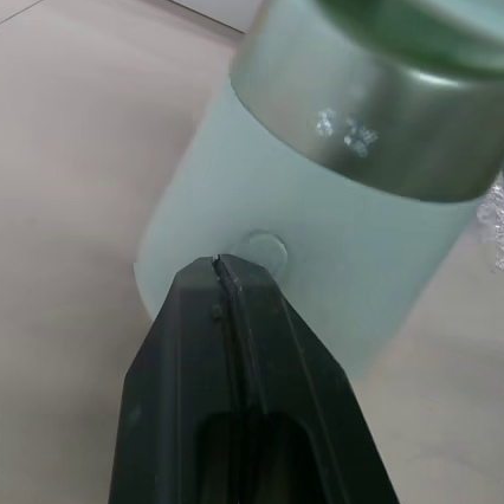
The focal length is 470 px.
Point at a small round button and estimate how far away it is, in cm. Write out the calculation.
Pixel: (266, 247)
Edges: (243, 238), (287, 263)
Size in pixels = √((287 − 243)² + (263 − 238)²) = 51 px
Real size ≈ 1.1 cm
Depth = focal length × real size / size in pixels = 470 × 1.1 / 51 = 10.1 cm
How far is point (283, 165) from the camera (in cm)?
9.8
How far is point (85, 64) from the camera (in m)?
0.310
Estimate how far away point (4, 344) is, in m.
0.162
